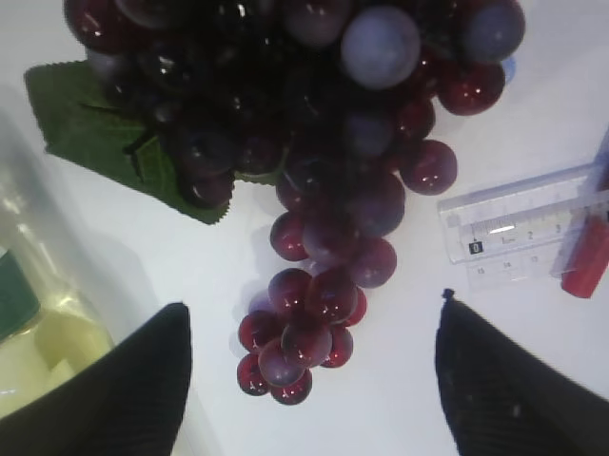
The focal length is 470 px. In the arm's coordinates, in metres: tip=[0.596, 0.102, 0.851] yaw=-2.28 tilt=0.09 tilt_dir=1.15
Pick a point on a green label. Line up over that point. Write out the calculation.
Green label: pixel (20, 306)
Where the gripper would land: (322, 268)
Error right in the image ~ -0.117 m
Error up in the image ~ -0.029 m
Image right, in the arm's axes = (cos(yaw), sin(yaw)) = (cos(-2.28), sin(-2.28)) = (-0.651, -0.759)
Image up, in the arm's axes = (-sin(yaw), cos(yaw)) = (0.759, -0.651)
Move = error right * image right + error up * image up = -0.117 * (-0.651, -0.759) + (-0.029) * (0.759, -0.651) = (0.054, 0.108) m
New position = tip + move = (0.596, 0.102) + (0.054, 0.108) = (0.650, 0.210) m
Length of the move = sqrt(0.054**2 + 0.108**2) = 0.121 m
Lined up before moving (within 0.02 m)? 0.121 >= 0.02, so no
